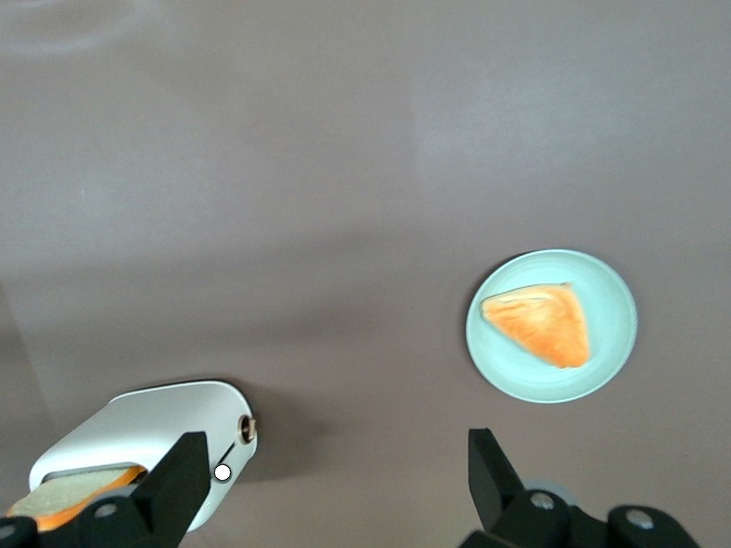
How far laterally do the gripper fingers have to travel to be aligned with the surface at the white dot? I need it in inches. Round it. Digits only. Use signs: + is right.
-6

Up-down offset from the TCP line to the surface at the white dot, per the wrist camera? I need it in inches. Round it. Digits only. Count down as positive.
+8

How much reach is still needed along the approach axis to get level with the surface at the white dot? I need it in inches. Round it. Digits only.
12

